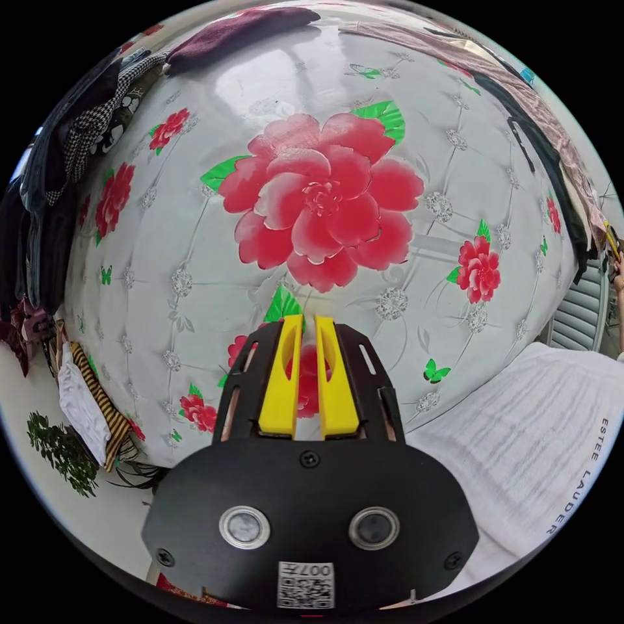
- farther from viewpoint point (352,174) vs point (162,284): Point (162,284).
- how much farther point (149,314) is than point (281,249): 3 cm.
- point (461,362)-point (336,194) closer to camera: Point (336,194).
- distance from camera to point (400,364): 19 cm.
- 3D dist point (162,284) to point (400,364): 31 cm.
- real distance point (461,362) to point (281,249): 26 cm.
